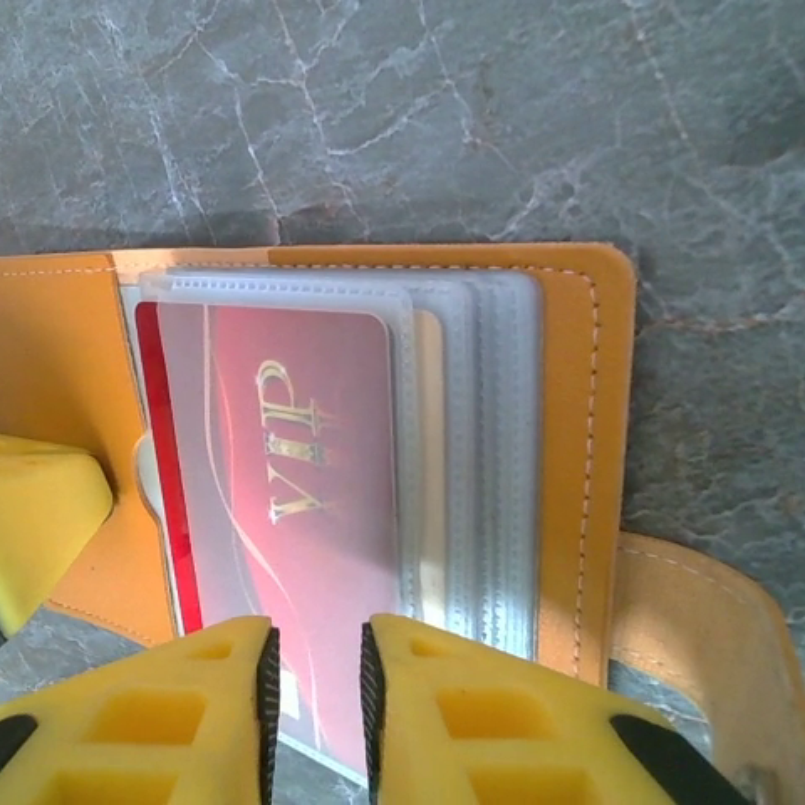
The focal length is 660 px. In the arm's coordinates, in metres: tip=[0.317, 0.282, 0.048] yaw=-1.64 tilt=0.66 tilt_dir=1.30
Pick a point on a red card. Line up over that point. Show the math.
Red card: pixel (297, 487)
Where the gripper would land: (382, 589)
Gap right in the picture ≈ -0.016 m
Gap up in the picture ≈ 0.013 m
Picture right, in the arm's axes = (cos(yaw), sin(yaw)) = (cos(-1.64), sin(-1.64)) = (-0.069, -0.998)
Picture up, in the arm's axes = (-sin(yaw), cos(yaw)) = (0.998, -0.069)
Move = gap right · picture right + gap up · picture up = -0.016 · (-0.069, -0.998) + 0.013 · (0.998, -0.069) = (0.014, 0.015) m
Goal = tip + move = (0.317, 0.282) + (0.014, 0.015) = (0.331, 0.297) m
Length of the move = √(0.014² + 0.015²) = 0.021 m
Lined up to begin with (within 0.02 m)? 0.021 ≥ 0.02, so no
